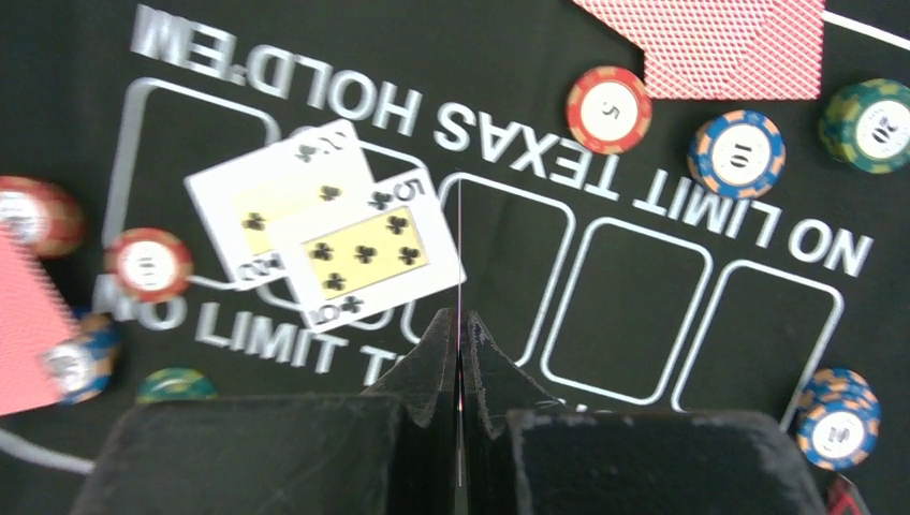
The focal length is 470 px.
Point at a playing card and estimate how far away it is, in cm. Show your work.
Location: (368, 251)
Edges: (289, 282), (445, 223)
Size in pixels = sqrt((445 - 289)^2 + (282 - 223)^2) = 167 px
Real size ≈ 8.8 cm
Depth = focal length * real size / size in pixels = 470 * 8.8 / 167 = 24.8 cm
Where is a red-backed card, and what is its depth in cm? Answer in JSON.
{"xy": [39, 326], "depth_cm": 22.9}
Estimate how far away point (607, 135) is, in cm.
22.2
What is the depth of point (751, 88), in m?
0.222
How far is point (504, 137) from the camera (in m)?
0.233
